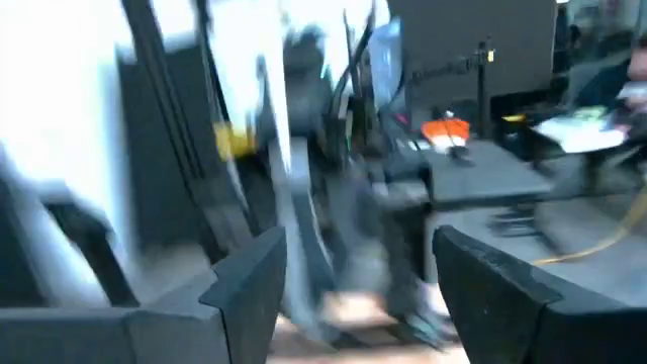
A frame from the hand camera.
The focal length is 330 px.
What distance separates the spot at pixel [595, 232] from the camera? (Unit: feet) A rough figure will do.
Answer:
Around 7ft.
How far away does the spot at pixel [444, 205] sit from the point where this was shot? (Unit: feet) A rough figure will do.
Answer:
Around 3ft.
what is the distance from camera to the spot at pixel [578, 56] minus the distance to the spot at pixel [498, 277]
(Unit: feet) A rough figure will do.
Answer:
Around 9ft.
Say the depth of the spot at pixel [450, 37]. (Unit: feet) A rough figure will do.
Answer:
Around 10ft.
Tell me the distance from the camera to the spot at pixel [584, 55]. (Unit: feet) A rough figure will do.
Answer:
Around 9ft.
